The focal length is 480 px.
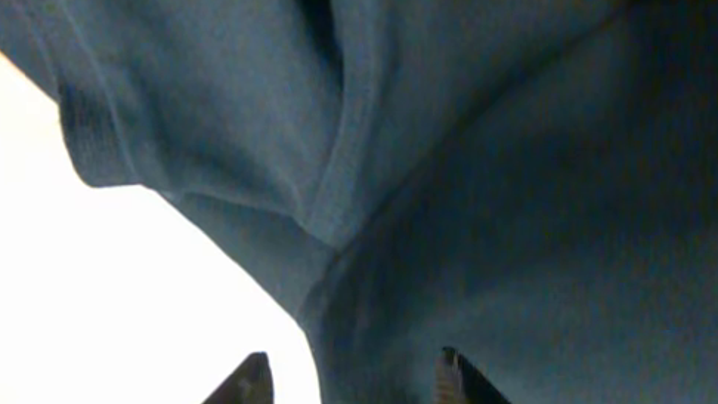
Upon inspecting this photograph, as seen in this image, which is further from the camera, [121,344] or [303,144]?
[121,344]

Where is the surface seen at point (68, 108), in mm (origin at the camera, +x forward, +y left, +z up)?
(148, 91, 29)

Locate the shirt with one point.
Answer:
(548,170)

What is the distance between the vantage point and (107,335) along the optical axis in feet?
0.566

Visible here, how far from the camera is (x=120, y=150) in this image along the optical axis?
0.499 feet

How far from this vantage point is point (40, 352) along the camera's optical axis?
17.7 cm

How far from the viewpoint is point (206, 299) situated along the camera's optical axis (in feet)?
0.544

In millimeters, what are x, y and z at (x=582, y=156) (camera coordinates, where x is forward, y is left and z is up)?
(145, -67, 14)

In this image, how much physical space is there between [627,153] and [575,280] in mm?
42

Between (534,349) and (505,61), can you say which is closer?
(505,61)

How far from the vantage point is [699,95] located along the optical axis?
138 mm

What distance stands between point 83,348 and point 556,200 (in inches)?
6.88

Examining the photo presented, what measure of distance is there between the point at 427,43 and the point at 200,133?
7.5 cm

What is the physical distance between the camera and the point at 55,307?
0.562 ft

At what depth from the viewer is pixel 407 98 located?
14.4 cm

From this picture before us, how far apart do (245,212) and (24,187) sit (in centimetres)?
7.7

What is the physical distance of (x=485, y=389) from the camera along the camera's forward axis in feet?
0.253
